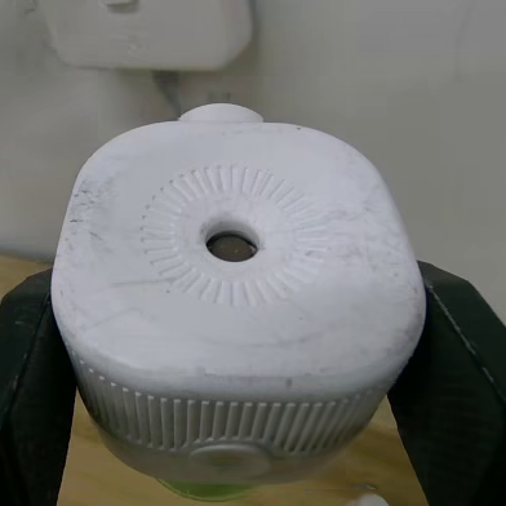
1. the plugged-in mosquito repellent heater, width
No need to be exact.
54 mm
2. Give me the depth of the plugged-in mosquito repellent heater. No need to be exact.
71 mm
